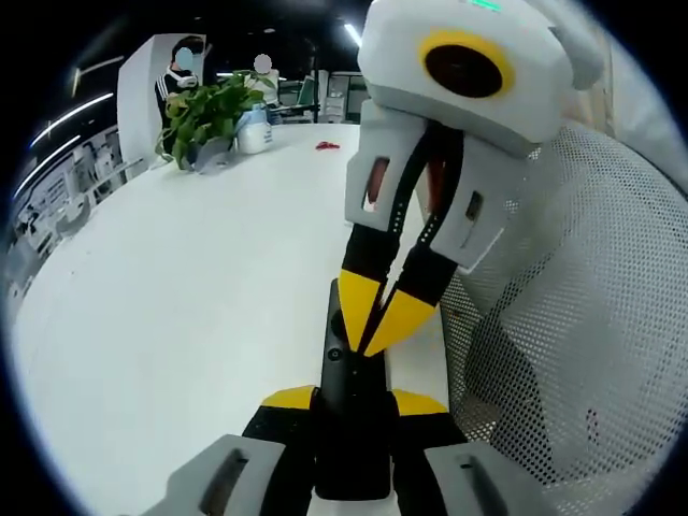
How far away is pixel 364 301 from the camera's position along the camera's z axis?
0.10 m

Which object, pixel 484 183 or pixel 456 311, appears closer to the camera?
pixel 484 183

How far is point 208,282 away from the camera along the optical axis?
17.8 cm

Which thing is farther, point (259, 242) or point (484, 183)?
point (259, 242)

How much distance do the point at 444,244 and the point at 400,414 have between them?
70 mm

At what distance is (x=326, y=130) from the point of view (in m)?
0.91

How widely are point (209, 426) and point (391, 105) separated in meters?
0.19

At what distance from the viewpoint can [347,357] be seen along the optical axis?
0.12m

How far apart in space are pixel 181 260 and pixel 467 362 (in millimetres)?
290

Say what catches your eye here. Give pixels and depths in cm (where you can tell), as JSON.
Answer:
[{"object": "person", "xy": [181, 75]}, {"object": "green potted plant", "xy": [204, 118], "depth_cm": 38.5}, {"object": "black remote control", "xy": [349, 414], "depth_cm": 9.3}, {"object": "white desk", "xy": [183, 323], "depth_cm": 14.3}, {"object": "white container", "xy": [254, 131], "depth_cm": 48.0}]

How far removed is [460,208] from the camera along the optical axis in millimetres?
81

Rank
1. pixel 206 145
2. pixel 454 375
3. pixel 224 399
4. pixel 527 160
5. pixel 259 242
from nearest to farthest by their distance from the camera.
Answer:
pixel 527 160 → pixel 224 399 → pixel 454 375 → pixel 259 242 → pixel 206 145

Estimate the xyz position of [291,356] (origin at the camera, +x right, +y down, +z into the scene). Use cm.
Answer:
(-4.2, 5.1, 13.8)

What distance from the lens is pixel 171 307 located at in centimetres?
15.1

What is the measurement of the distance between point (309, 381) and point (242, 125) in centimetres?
64.6

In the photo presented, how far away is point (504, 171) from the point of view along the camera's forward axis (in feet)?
0.23

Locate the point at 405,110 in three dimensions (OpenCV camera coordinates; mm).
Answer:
(20, -68, 72)

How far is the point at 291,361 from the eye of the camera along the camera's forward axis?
0.443ft
